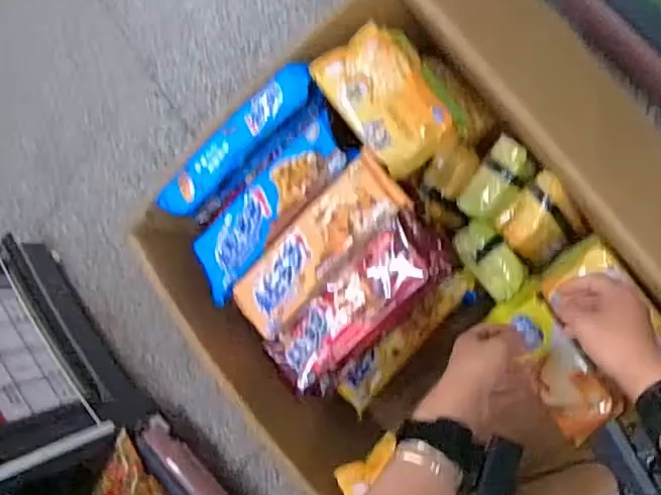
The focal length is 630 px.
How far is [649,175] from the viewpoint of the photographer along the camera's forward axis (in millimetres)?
526

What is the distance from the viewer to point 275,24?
962mm

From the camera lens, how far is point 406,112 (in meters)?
0.622

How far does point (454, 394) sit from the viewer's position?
489mm

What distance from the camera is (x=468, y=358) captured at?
519 millimetres

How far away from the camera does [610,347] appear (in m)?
0.427

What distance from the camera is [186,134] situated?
1.011 m
